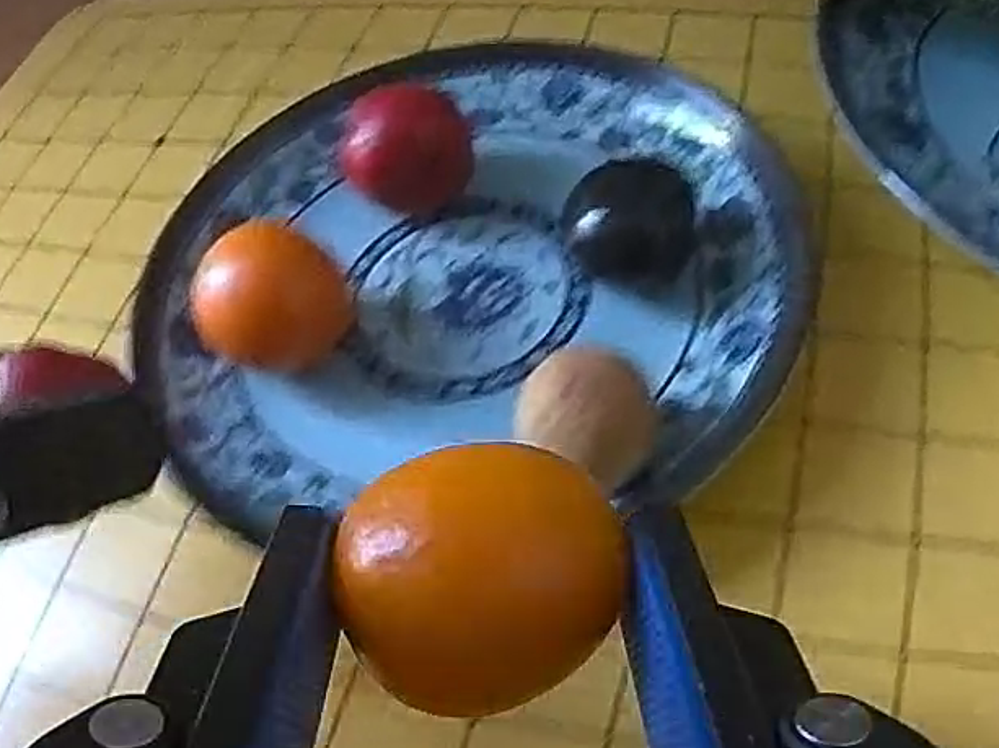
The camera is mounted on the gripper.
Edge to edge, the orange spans 3.3 cm.
